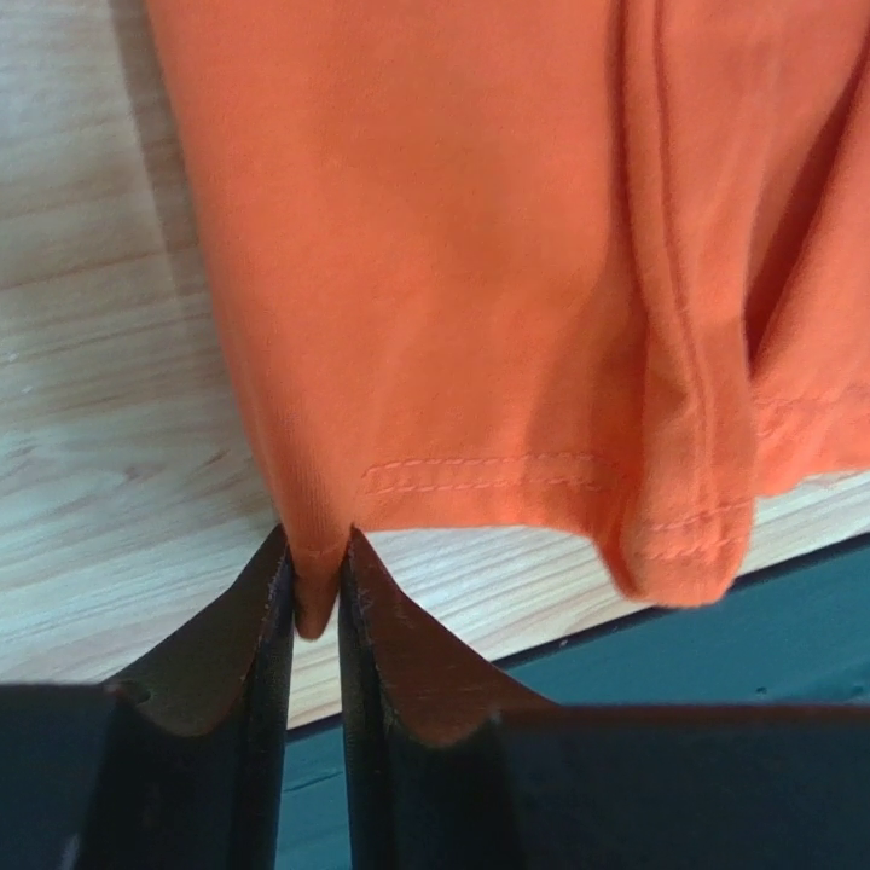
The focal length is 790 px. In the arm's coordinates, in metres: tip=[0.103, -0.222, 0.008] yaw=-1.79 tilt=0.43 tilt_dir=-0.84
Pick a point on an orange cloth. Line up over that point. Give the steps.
Orange cloth: pixel (644, 245)
Spot straight below the gripper: (311, 531)
Offset right in the picture ~ 0.049 m
Offset up in the picture ~ 0.058 m
Picture right, in the arm's axes = (cos(yaw), sin(yaw)) = (cos(-1.79), sin(-1.79)) = (-0.217, -0.976)
Picture up, in the arm's axes = (-sin(yaw), cos(yaw)) = (0.976, -0.217)
Move = offset right * picture right + offset up * picture up = 0.049 * (-0.217, -0.976) + 0.058 * (0.976, -0.217) = (0.046, -0.060) m
New position = tip + move = (0.103, -0.222) + (0.046, -0.060) = (0.149, -0.282) m
Length of the move = sqrt(0.046**2 + (-0.060)**2) = 0.076 m
Lined up to begin with (within 0.02 m)? 0.076 >= 0.02, so no
